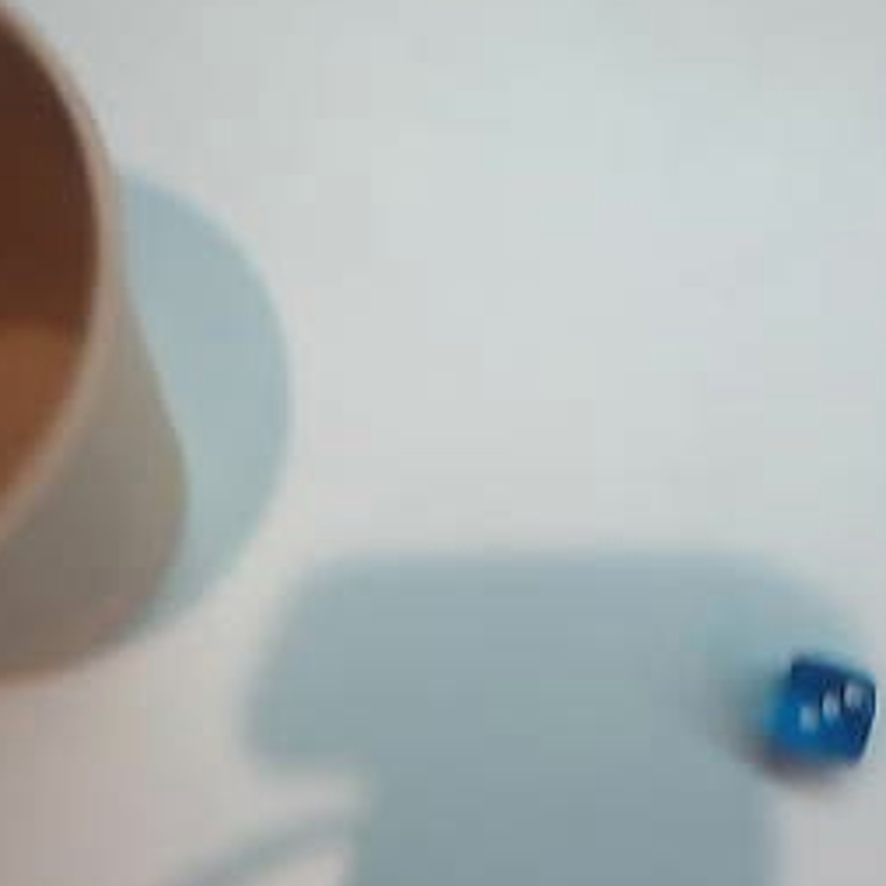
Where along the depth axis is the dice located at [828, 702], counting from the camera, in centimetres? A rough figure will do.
22cm.
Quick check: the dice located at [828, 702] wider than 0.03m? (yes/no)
No.
